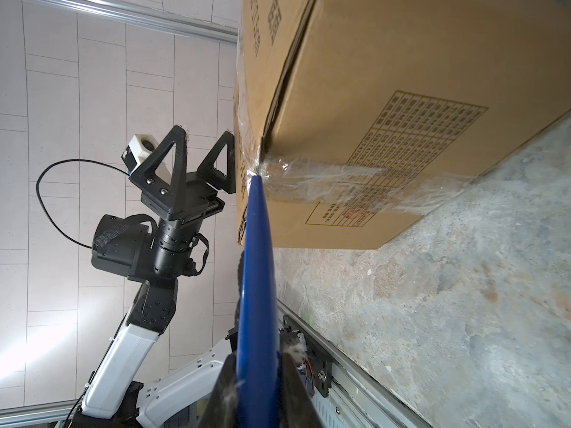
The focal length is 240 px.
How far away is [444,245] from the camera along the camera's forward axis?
0.838ft

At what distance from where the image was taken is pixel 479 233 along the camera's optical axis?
0.754 ft

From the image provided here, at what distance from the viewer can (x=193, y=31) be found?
714 mm

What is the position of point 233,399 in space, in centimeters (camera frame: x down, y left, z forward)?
(4.8, 1.4, 6.2)

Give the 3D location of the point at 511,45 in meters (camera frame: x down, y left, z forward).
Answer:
(-0.069, -0.098, 0.128)

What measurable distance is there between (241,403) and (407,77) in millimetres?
141

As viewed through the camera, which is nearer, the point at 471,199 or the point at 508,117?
the point at 508,117

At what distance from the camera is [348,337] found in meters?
0.38

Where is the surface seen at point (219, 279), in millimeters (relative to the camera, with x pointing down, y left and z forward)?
(199, 216, 742)

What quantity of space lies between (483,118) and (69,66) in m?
0.91

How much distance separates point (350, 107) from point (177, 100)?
746 mm

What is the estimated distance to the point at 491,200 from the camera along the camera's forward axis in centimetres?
22.4

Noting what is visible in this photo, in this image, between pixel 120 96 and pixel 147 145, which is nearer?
pixel 147 145

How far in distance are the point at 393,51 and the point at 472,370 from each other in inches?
9.85

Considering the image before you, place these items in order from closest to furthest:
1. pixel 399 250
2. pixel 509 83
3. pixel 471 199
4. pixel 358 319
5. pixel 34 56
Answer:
pixel 509 83 → pixel 471 199 → pixel 399 250 → pixel 358 319 → pixel 34 56

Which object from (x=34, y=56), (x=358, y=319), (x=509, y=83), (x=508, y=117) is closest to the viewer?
(x=509, y=83)

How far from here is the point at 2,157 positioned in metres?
0.56

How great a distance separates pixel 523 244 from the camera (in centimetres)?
20.3

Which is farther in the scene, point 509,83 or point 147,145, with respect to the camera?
point 147,145

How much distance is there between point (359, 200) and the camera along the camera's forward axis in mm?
221

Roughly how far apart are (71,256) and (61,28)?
1.921 ft

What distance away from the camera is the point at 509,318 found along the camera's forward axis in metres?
0.21

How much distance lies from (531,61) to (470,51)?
0.121 ft
